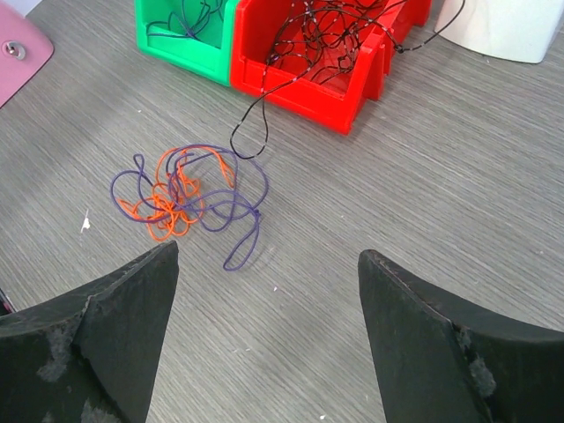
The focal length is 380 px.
What left-right shift would put the TCP in line with the red bin at (330, 103)? Use a full sentence.
Seen from the wrist camera, the red bin at (330, 103) is offset from the fingertips by 46 millimeters to the right.
Given the gripper's current pointing direction, how far ahead of the fingertips is the red bin at (330, 103)? Use a full sentence.
Along where the gripper points, the separation between its tips and the red bin at (330, 103) is 173 millimeters.
